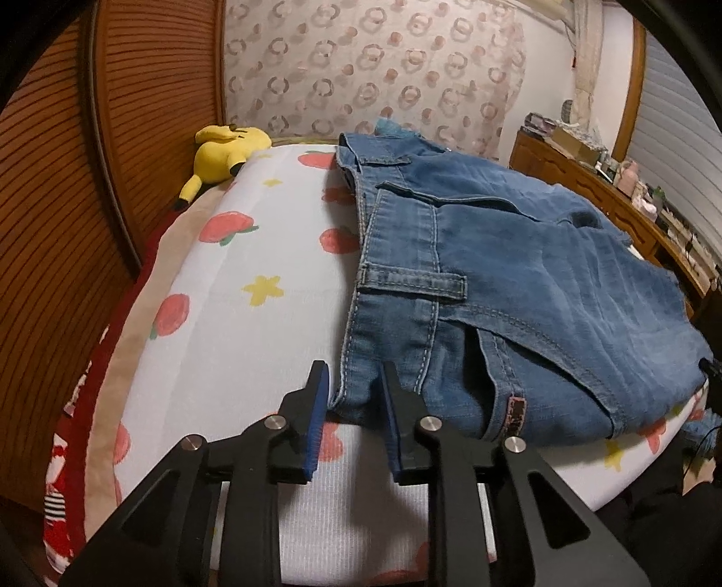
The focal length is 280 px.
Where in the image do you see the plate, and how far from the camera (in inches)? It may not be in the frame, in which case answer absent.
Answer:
absent
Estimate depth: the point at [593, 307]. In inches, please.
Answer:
6.0
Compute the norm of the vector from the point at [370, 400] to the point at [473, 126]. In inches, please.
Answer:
87.9
